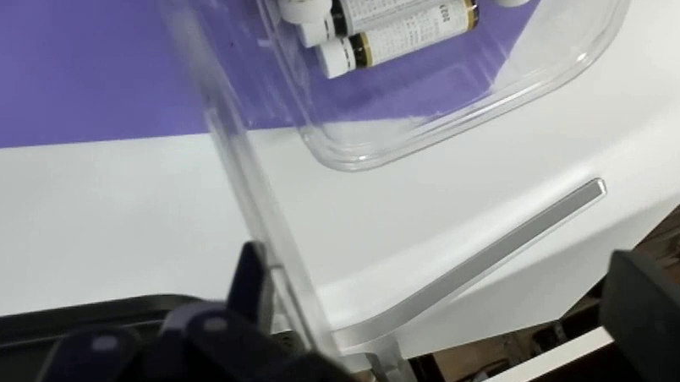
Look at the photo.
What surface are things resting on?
A white and purple tabletop.
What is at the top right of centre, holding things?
It is a clear plastic container with small bottles in it.
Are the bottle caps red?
No, they're white.
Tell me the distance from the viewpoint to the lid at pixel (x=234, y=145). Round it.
0.35 m
